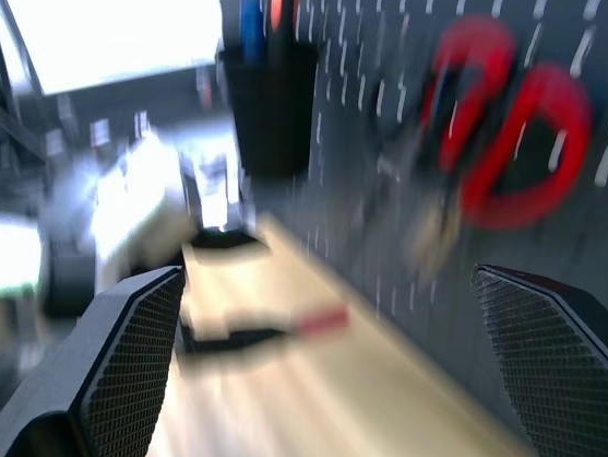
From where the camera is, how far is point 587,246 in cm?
22.3

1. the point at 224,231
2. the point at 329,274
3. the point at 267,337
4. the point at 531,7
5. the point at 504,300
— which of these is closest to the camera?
the point at 504,300

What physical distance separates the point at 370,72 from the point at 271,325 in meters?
0.199

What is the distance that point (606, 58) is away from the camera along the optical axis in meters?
0.190

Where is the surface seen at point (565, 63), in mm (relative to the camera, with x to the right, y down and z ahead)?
(120, -76, 204)

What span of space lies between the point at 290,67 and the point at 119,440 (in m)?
0.277

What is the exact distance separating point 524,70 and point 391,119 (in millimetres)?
111

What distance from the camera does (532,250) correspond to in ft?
0.823

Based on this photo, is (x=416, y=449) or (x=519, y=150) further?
(x=416, y=449)

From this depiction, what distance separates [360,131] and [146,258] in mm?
219

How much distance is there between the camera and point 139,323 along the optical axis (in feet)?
0.245

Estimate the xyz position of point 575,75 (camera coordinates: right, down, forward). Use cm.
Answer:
(12.4, -6.9, 20.2)

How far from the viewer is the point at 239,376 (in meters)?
0.411

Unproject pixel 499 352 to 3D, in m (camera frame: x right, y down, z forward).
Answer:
(0.043, 0.028, 0.097)

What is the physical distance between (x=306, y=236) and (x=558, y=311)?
47.3 centimetres

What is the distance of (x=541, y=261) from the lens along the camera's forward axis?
0.813 feet

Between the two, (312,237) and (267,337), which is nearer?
(267,337)

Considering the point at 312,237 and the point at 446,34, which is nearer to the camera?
the point at 446,34

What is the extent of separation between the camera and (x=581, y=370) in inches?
2.74

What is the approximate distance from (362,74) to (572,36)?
0.158 meters

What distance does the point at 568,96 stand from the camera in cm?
20.7

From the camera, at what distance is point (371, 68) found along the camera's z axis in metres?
0.322

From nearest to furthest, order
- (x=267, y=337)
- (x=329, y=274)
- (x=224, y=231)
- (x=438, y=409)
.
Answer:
(x=267, y=337)
(x=224, y=231)
(x=438, y=409)
(x=329, y=274)
